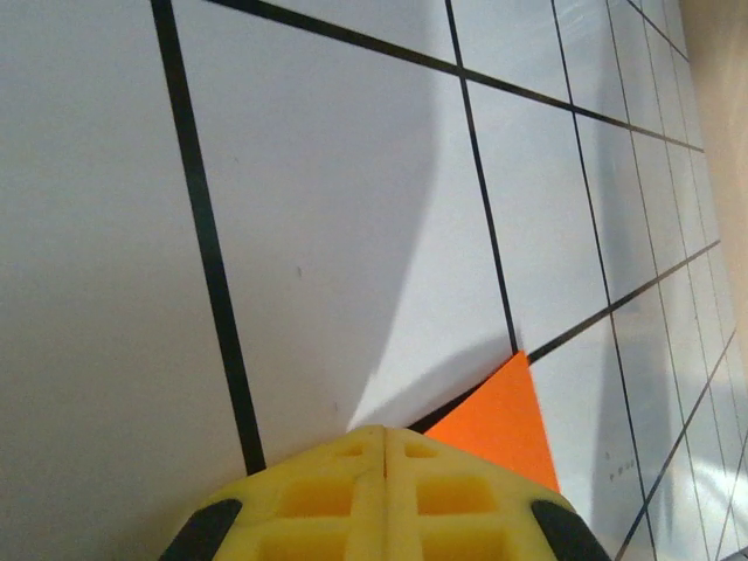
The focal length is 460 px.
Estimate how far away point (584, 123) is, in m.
0.234
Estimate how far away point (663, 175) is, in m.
0.346
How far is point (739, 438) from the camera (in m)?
0.439
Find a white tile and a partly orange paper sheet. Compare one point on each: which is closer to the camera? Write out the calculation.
White tile: at (526, 137), depth ≈ 18.2 cm
Partly orange paper sheet: at (507, 408), depth ≈ 14.2 cm
Depths: 14.2 < 18.2
Closer: partly orange paper sheet
